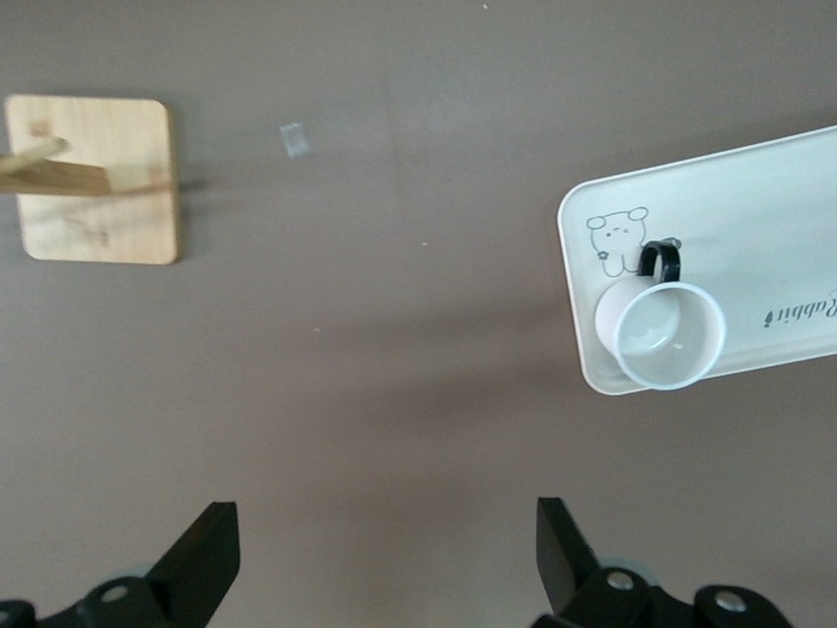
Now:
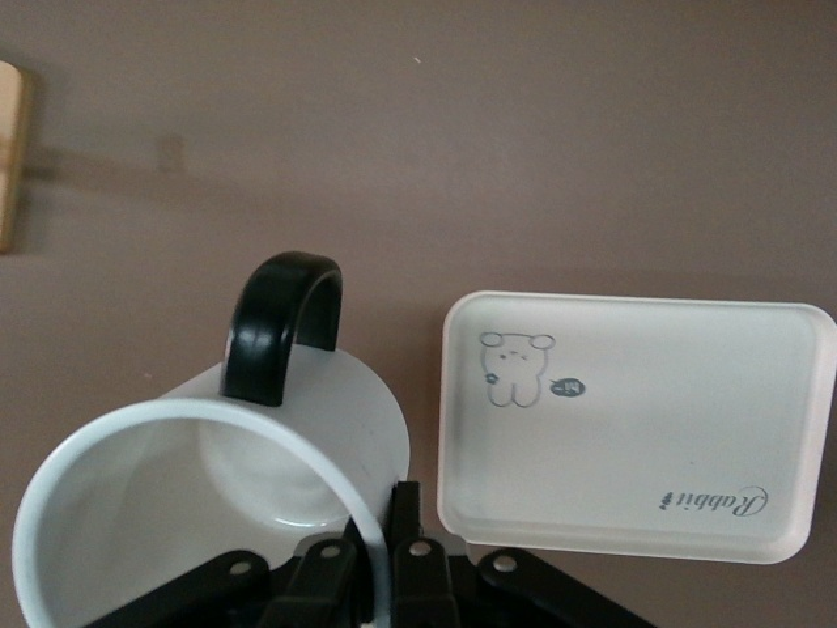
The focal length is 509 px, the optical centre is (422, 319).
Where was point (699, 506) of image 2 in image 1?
[796, 317]
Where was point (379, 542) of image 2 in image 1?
on the gripper
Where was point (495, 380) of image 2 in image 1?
[606, 255]
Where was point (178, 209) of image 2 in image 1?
[313, 184]
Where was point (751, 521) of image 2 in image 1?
out of view
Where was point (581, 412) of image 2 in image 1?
[682, 264]
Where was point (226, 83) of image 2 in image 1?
[331, 67]
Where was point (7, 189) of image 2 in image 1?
[172, 204]
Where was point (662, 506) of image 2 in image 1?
[766, 325]
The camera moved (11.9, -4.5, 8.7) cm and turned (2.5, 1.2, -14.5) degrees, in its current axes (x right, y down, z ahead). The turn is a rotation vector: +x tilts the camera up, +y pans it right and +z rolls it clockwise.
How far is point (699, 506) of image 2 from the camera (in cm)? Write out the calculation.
Match in image 1: (796, 317)
Lens distortion: small
Corrected for the turn = (796, 317) rotated by (-2.5, -1.2, 14.5) degrees = (768, 430)
Disparity in y = 430 - 506 = -76 px
Pixels from centre = 430 - 319 = 111 px
Depth = (focal length · move down - pixels from centre · move ahead) / disparity = (509 · (-4.5) - 111 · 8.7) / (-76) = (-2290.5 - 965.7) / (-76) = -3256.2 / (-76) = 42.8 cm
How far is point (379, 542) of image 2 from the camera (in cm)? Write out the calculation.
Match in image 1: it moves with the camera, so can't triangulate
Depth by eye ≈ 12.9 cm
